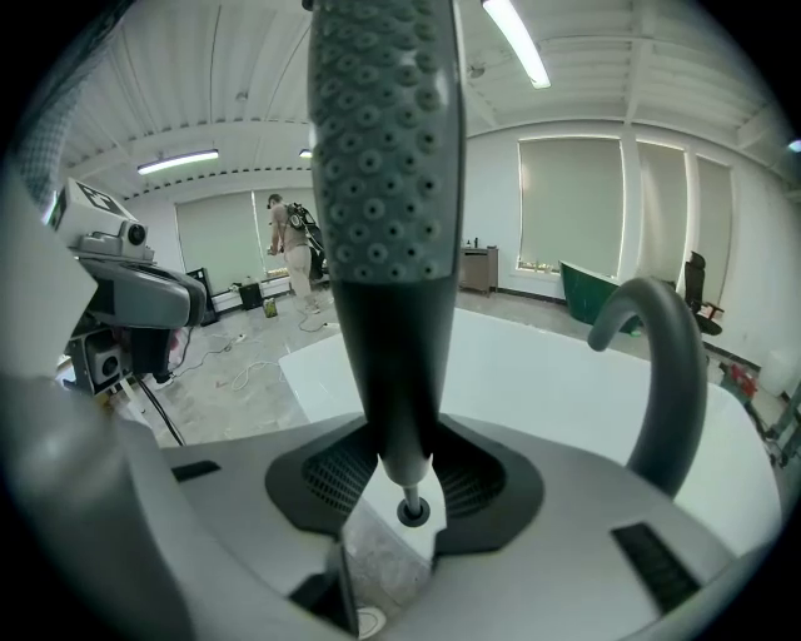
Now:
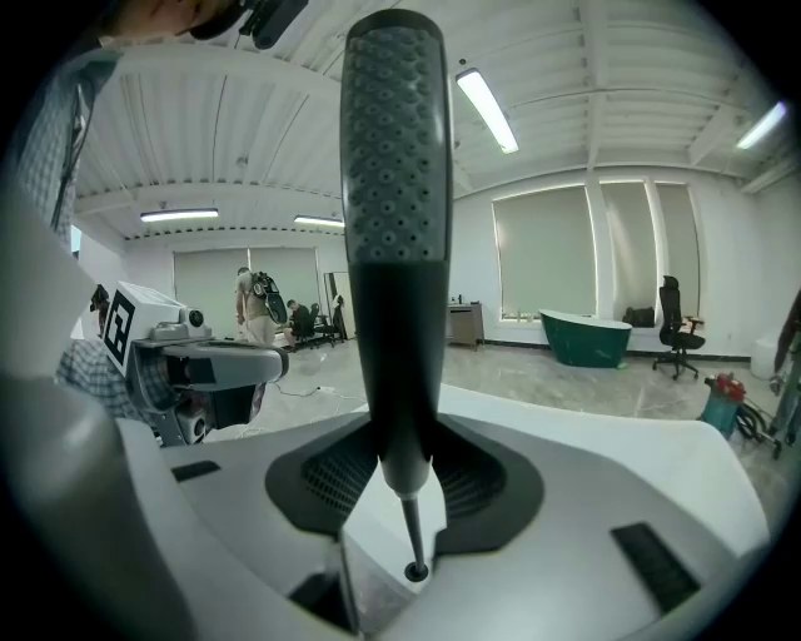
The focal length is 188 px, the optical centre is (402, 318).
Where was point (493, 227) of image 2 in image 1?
[518, 169]
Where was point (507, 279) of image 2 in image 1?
[528, 226]
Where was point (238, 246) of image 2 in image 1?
[242, 189]
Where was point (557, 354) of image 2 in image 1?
[572, 310]
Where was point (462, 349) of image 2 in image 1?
[473, 295]
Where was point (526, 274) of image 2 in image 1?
[549, 223]
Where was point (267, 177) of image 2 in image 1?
[269, 111]
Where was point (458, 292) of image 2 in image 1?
[474, 235]
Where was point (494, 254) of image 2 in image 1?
[517, 198]
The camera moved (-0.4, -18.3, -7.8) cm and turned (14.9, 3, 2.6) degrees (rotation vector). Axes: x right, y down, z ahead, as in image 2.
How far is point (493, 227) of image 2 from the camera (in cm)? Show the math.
Match in image 1: (518, 169)
Lens distortion: too large to triangulate
Estimated depth ≈ 310.5 cm
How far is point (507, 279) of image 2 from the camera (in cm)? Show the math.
Match in image 1: (528, 226)
Lens distortion: too large to triangulate
Estimated depth ≈ 318.3 cm
